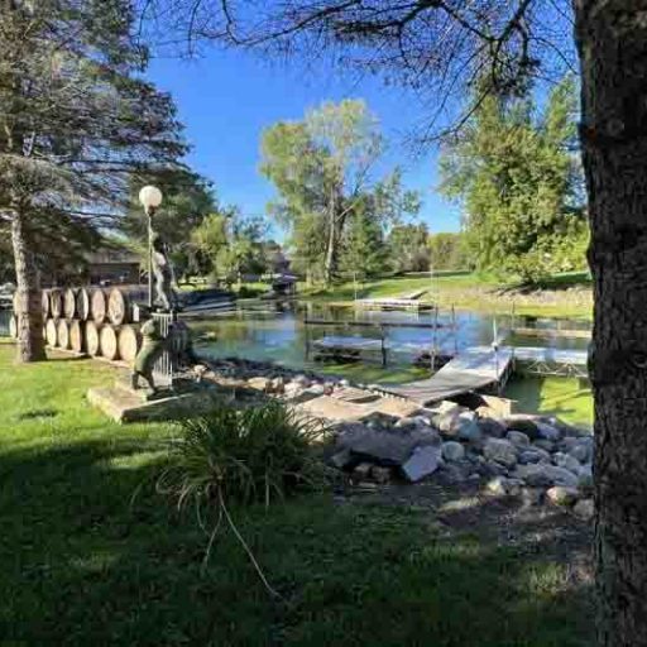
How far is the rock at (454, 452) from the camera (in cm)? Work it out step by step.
Edges: (441, 451), (465, 451)
Physical size ≈ 16.0 cm
Size in the image = 465 - 441 = 24 px
Focal length ≈ 550 px
Depth = focal length · physical size / size in the image = 550 · 16.0 / 24 = 366.7 cm
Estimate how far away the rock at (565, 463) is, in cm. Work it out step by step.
Edges: (553, 455), (580, 468)
Physical size ≈ 20.9 cm
Size in the image = √((580 - 553)² + (468 - 455)²) = 30 px
Depth = focal length · physical size / size in the image = 550 · 20.9 / 30 = 383.2 cm
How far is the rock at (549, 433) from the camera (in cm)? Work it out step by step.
Edges: (536, 426), (560, 433)
Physical size ≈ 22.4 cm
Size in the image = √((560 - 536)² + (433 - 426)²) = 25 px
Depth = focal length · physical size / size in the image = 550 · 22.4 / 25 = 492.8 cm
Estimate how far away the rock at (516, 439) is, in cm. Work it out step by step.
Edges: (506, 434), (530, 442)
Physical size ≈ 20.3 cm
Size in the image = √((530 - 506)² + (442 - 434)²) = 25 px
Depth = focal length · physical size / size in the image = 550 · 20.3 / 25 = 446.6 cm
